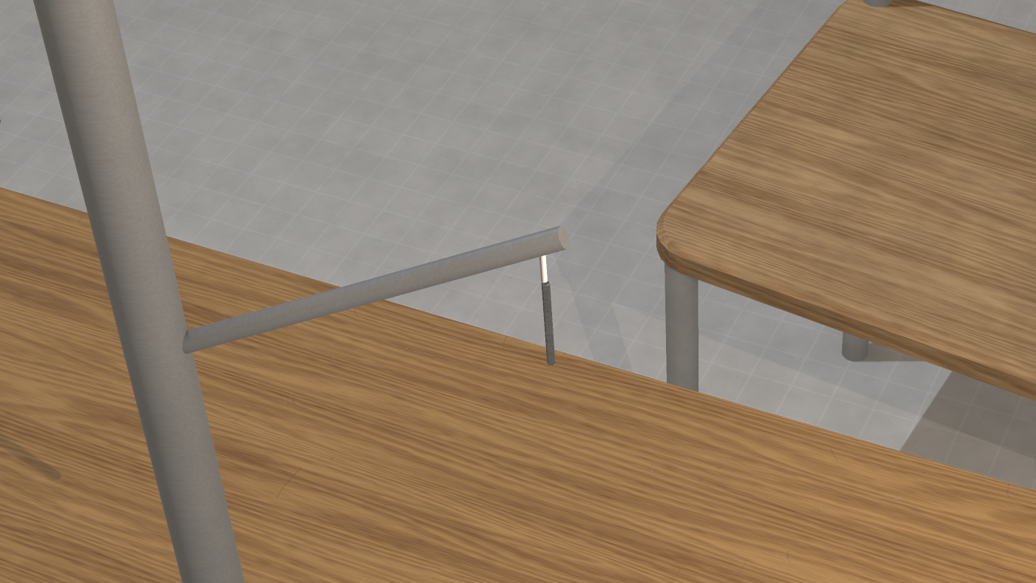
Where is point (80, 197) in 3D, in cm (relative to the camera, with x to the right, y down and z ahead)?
(-52.9, -11.4, 258.1)

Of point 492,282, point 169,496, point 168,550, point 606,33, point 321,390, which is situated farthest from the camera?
point 606,33

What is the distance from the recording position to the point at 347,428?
1196 mm

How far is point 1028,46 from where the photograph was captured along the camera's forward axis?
1.926 m

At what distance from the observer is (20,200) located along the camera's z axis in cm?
136.4

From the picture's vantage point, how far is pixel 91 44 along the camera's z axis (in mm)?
716

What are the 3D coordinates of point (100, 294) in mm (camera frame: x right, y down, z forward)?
(-253, 2, 1292)

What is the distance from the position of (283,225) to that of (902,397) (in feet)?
2.482

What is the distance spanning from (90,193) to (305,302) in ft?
0.295

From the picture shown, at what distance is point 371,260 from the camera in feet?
8.082

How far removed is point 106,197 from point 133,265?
33mm

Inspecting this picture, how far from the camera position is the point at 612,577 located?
1105 mm

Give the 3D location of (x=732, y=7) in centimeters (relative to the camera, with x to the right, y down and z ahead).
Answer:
(28.1, -37.1, 279.1)

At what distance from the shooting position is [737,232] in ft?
5.777

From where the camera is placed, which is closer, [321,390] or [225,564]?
[225,564]

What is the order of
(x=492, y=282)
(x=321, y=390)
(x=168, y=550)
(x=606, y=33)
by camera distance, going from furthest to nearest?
1. (x=606, y=33)
2. (x=492, y=282)
3. (x=321, y=390)
4. (x=168, y=550)

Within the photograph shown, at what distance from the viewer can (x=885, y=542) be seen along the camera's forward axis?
111.1 centimetres

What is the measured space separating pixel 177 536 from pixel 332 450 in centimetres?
30.1

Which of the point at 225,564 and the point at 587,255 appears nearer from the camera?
the point at 225,564

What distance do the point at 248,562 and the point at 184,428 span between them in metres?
0.300

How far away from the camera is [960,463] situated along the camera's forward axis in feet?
7.138

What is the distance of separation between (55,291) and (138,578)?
0.244m
